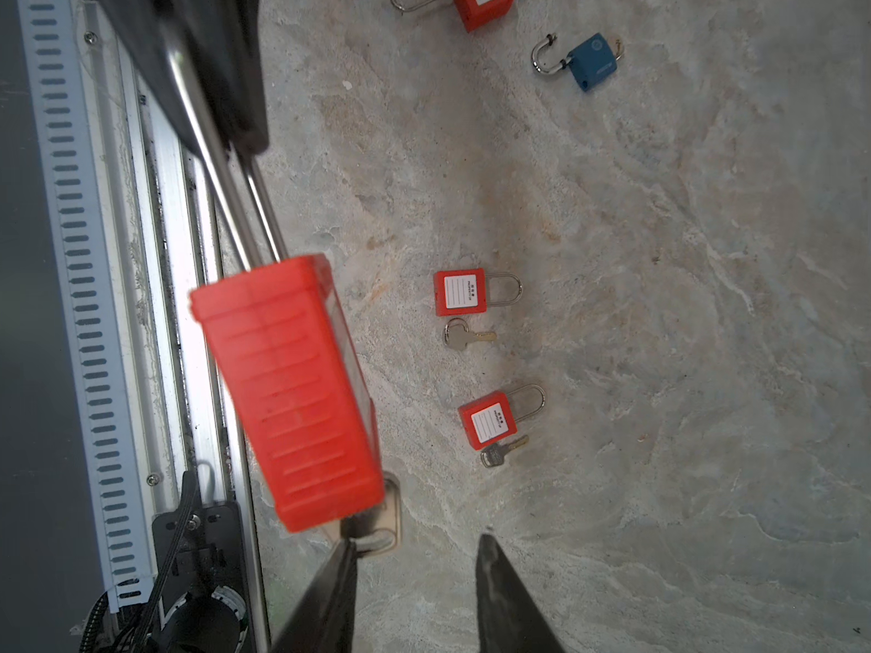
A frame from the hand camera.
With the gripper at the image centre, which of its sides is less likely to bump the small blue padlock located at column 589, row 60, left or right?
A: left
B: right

A

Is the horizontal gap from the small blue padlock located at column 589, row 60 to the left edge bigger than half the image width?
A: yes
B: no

A

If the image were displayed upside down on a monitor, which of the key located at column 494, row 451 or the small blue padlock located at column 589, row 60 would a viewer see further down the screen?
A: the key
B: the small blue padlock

B

